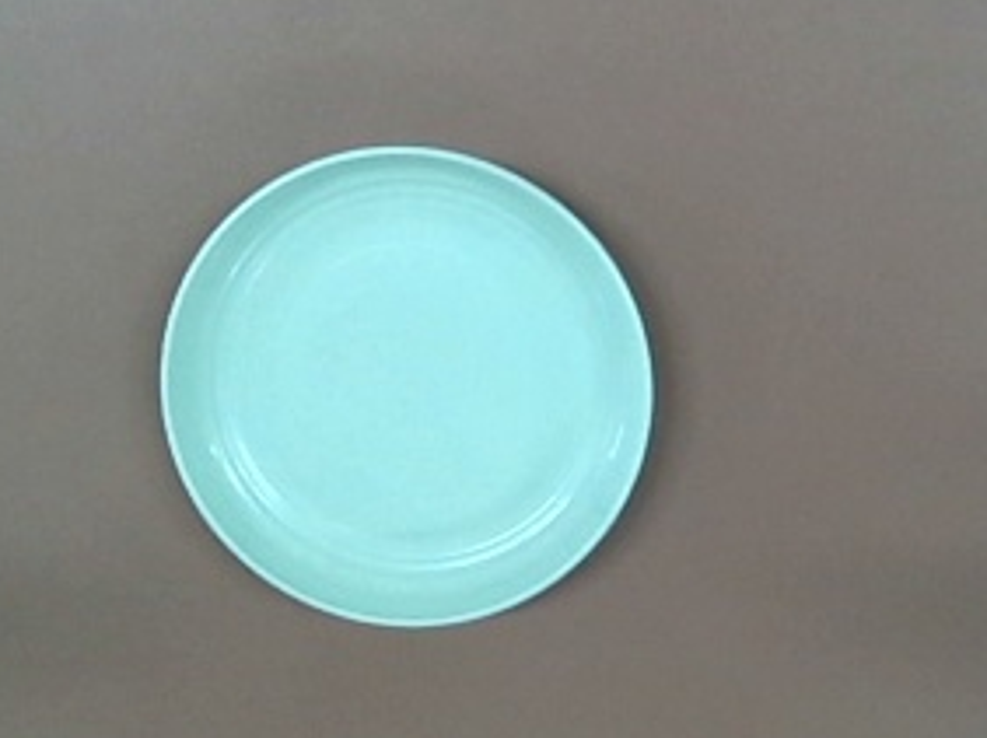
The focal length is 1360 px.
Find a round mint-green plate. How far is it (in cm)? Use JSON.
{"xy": [407, 362], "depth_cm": 56.1}
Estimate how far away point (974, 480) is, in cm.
56.8
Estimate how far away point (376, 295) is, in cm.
55.6
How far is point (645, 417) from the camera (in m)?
0.544
